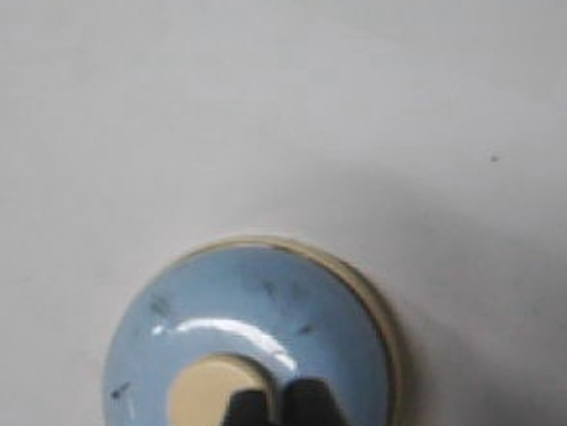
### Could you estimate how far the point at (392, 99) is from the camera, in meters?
Somewhere near 0.216 m.

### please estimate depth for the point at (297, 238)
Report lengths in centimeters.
Roughly 21.7 cm from the viewpoint.

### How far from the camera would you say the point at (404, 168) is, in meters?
That's 0.215 m.

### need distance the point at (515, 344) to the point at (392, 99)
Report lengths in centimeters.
6.1 cm

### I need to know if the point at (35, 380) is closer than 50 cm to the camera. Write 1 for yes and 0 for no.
1

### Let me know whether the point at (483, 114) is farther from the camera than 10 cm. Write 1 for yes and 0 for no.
1

